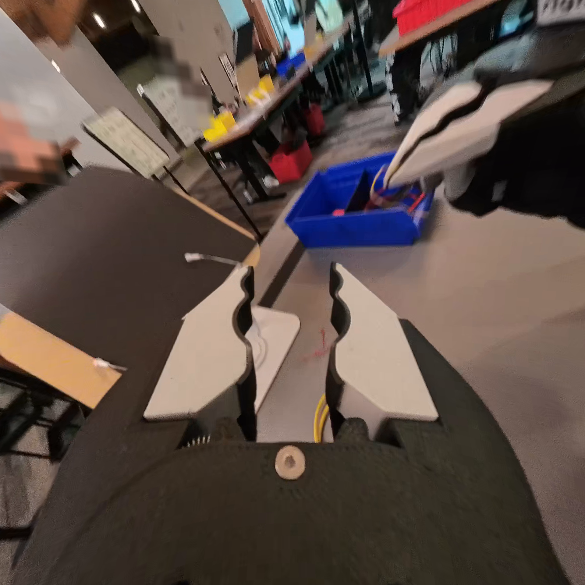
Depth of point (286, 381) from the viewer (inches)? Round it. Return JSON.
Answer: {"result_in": 17}
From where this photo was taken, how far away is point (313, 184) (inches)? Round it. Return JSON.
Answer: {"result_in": 26}
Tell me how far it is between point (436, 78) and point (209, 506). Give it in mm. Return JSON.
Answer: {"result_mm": 3596}
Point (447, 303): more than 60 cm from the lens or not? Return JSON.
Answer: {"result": false}
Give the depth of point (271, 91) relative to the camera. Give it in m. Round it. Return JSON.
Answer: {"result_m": 2.58}
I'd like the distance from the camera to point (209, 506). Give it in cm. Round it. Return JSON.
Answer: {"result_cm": 4}
